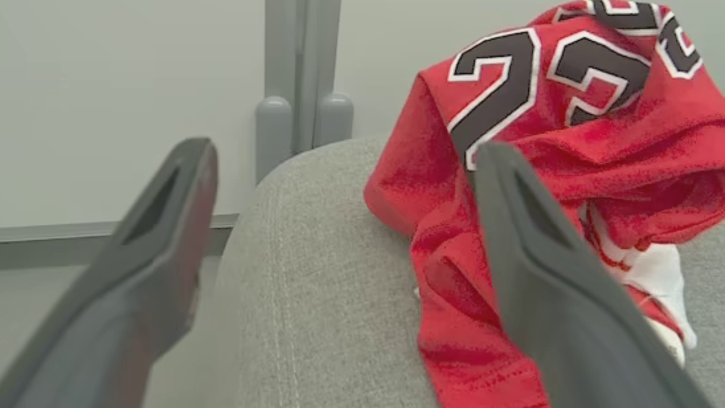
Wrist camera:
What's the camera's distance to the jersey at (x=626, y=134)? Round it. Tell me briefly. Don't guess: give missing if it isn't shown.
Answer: About 24 centimeters from the camera.
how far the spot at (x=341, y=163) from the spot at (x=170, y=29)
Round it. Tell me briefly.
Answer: ~30 centimeters
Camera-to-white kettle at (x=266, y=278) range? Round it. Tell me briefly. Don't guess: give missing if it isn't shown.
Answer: missing
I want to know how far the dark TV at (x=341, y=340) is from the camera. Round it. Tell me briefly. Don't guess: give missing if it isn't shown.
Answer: missing
